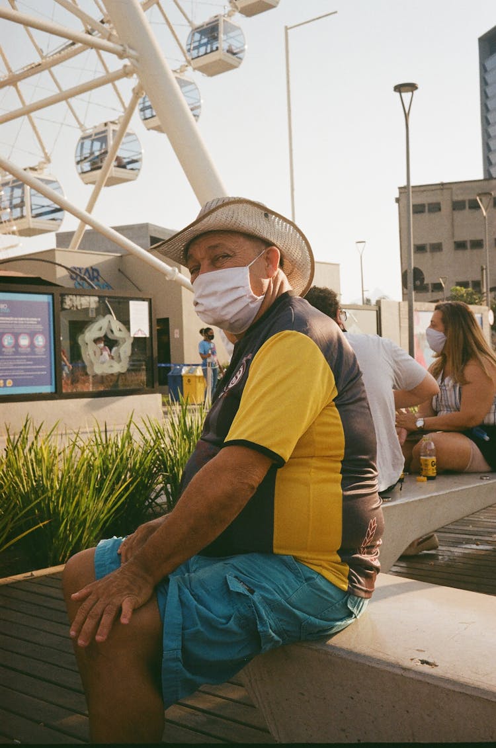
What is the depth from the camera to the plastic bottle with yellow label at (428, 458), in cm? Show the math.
Opposite edges: (426, 436), (429, 480)
Real size across the view ≈ 26.2 cm
Size in pixels = sqrt((429 - 426)^2 + (480 - 436)^2) = 44 px
Focal length ≈ 790 px
Distance = focal length * real size / size in pixels = 790 * 26.2 / 44 = 470.4 cm
